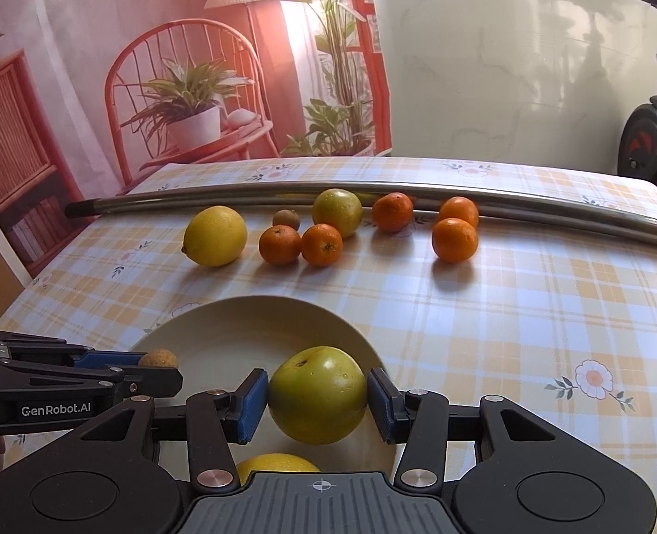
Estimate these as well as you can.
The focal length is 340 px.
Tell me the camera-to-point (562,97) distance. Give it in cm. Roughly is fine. 100 centimetres
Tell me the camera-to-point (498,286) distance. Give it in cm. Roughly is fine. 25 centimetres
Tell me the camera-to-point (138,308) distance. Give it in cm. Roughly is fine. 30 centimetres
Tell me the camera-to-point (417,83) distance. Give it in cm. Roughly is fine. 118 centimetres
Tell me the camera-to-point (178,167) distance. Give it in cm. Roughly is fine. 63 centimetres
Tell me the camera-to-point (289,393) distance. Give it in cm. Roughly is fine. 13 centimetres
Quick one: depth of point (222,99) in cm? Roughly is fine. 77 centimetres
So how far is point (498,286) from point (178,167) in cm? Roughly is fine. 62 centimetres
